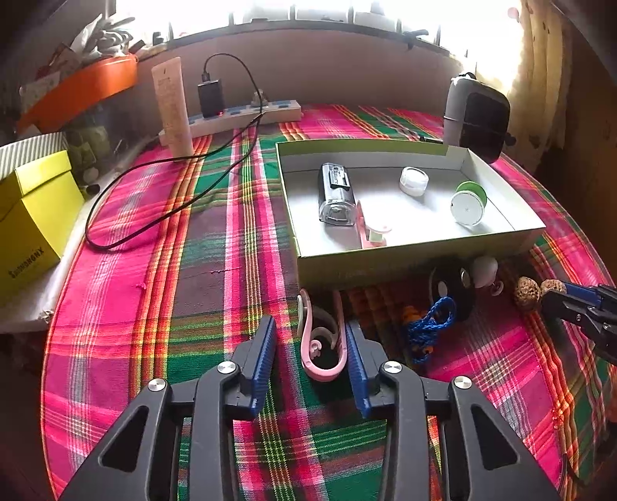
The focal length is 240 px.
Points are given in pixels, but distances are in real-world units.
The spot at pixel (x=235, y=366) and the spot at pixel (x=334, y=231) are 12.4 cm apart.
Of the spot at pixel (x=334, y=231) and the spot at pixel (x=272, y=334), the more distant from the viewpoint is the spot at pixel (x=334, y=231).
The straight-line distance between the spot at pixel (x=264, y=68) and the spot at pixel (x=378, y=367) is 57.4 cm.
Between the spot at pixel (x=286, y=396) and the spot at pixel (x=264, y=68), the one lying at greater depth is the spot at pixel (x=264, y=68).
